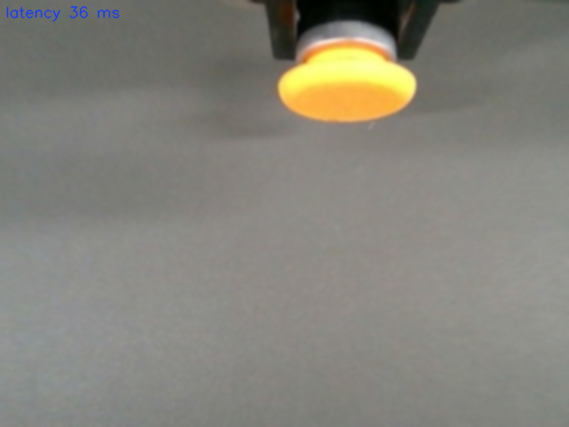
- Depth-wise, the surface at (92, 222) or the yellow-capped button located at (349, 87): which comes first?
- The yellow-capped button located at (349, 87) is nearer the lens.
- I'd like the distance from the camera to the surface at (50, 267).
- Estimated at 22.2 cm.
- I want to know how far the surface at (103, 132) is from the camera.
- Around 22.7 cm.
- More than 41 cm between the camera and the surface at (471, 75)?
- no
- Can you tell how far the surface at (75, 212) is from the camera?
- 22.4 cm from the camera.
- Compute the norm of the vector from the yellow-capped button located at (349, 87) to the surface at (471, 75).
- Estimated: 10.2 cm.
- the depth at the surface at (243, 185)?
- It's about 22.2 cm away.
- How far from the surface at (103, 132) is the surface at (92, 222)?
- About 3.9 cm apart.
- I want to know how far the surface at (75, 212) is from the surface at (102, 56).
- It comes to 7.0 cm.
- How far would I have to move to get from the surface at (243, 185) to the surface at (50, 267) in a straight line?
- Best guess: 8.9 cm.
